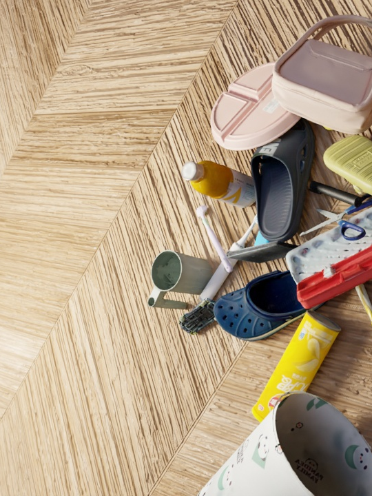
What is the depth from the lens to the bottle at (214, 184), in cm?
122.6
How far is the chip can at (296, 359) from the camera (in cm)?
113.1
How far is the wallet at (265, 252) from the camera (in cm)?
119.5
